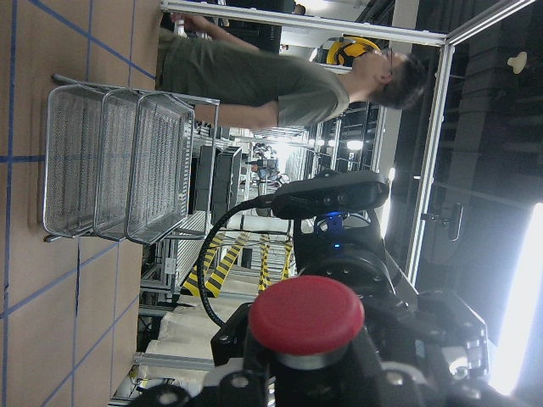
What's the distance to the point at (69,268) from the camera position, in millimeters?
Approximately 807 mm

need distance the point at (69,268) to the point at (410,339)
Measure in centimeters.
Approximately 77.8 cm

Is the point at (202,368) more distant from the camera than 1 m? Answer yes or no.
Yes

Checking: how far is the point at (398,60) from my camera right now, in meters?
Approximately 1.421 m

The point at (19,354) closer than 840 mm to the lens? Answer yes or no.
Yes

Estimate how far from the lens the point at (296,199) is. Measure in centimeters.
Approximately 28.7 cm

